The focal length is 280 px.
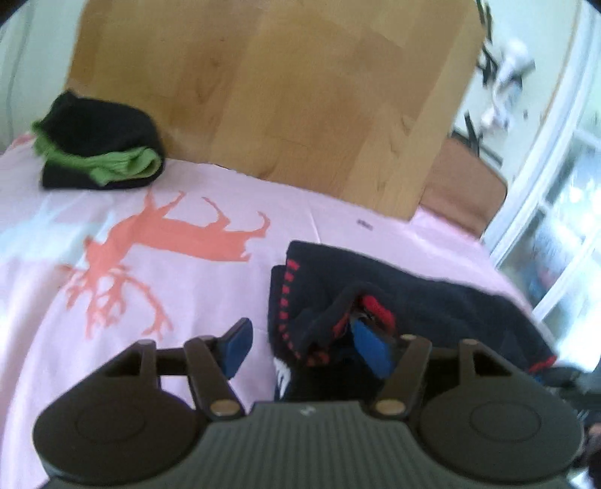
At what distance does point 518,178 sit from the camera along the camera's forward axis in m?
0.635

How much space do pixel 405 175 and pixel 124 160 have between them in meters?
0.511

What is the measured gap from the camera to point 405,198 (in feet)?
1.904

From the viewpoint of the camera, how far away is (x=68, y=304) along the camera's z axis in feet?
0.451

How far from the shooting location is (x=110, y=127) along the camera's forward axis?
0.258 m

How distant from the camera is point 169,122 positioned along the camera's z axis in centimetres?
39.5

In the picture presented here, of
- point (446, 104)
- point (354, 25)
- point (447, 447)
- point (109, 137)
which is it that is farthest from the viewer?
point (446, 104)

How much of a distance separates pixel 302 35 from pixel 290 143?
199mm

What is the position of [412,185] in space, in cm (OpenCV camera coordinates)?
(22.8, -15.7, 56.6)

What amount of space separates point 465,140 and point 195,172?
57.5 cm

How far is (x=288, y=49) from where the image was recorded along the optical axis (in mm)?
367

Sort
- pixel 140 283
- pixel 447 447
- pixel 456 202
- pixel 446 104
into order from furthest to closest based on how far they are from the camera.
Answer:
pixel 456 202
pixel 446 104
pixel 140 283
pixel 447 447

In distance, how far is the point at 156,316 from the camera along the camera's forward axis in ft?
0.560

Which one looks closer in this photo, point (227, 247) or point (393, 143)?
point (227, 247)

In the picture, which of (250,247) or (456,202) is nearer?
(250,247)

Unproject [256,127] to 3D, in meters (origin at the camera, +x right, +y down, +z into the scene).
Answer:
(-0.088, -0.223, 0.442)

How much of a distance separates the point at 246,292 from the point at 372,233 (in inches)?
11.49

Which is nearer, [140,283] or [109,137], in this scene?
[140,283]

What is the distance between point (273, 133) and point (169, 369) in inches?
17.73

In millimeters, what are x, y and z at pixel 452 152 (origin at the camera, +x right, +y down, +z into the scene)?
(325, -236, 538)

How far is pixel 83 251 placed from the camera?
0.582 ft

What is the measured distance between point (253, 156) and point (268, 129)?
0.180ft

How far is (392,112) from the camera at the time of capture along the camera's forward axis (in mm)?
468
